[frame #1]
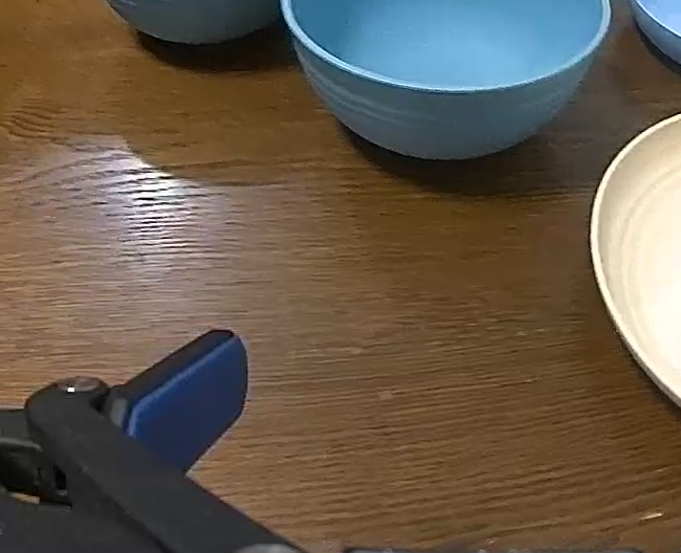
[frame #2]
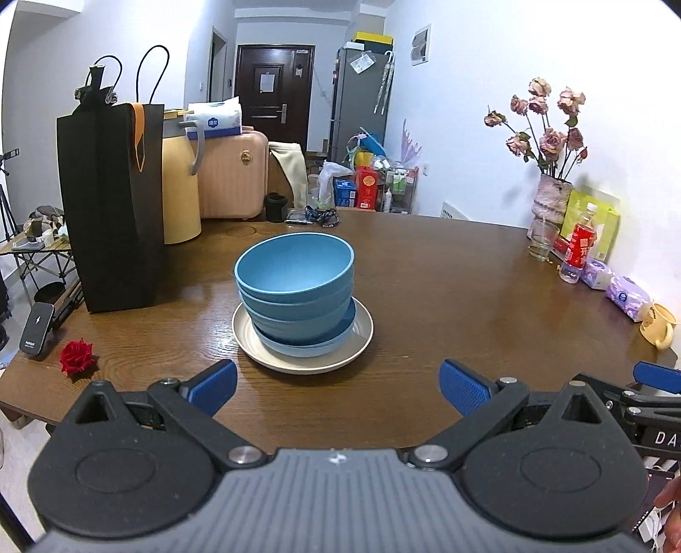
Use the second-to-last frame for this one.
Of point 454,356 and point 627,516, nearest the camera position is point 627,516.
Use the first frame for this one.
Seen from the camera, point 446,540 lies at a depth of 25.0cm.
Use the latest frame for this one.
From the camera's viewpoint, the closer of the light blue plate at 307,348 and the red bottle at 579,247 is the light blue plate.
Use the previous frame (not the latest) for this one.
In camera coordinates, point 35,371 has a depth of 29.8cm.
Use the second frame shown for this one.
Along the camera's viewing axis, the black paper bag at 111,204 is 35.7cm out.
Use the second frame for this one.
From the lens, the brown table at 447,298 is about 57.0cm away.
